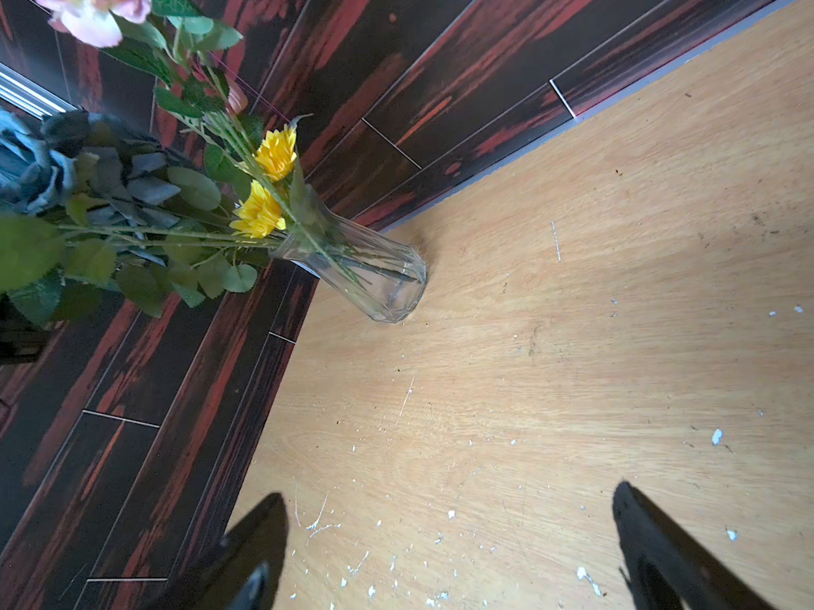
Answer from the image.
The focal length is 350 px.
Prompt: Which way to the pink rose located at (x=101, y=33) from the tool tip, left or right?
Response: left

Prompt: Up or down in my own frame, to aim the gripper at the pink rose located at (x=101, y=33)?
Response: up

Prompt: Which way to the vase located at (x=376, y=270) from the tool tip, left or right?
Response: left

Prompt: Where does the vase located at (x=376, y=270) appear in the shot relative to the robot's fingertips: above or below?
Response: above

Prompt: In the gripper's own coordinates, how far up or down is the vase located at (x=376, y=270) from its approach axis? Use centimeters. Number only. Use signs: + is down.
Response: 6.7

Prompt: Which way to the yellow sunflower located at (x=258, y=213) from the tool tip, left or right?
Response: left

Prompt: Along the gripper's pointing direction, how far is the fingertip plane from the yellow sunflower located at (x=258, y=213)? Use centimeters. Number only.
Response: 30.9

